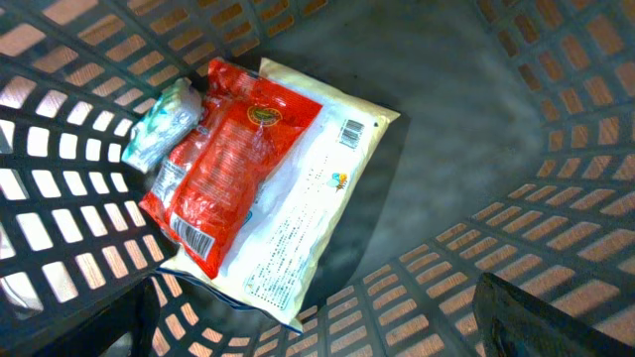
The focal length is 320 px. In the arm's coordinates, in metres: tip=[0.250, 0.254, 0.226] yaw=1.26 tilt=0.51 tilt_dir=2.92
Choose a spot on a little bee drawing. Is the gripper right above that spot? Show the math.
Little bee drawing: pixel (338, 181)
Where the gripper would land: (328, 232)
Offset right in the picture ≈ 0.008 m
Offset up in the picture ≈ 0.040 m
Picture right, in the arm's axes = (cos(yaw), sin(yaw)) = (cos(1.26), sin(1.26)) = (0.306, 0.952)
Picture up, in the arm's axes = (-sin(yaw), cos(yaw)) = (-0.952, 0.306)
Move = offset right × picture right + offset up × picture up = 0.008 × (0.306, 0.952) + 0.040 × (-0.952, 0.306) = (-0.036, 0.020) m
Goal = tip + move = (0.250, 0.254) + (-0.036, 0.020) = (0.214, 0.274) m
Distance to move = √((-0.036)² + 0.020²) = 0.041 m
Lined up (within 0.02 m)? 0.041 ≥ 0.02, so no
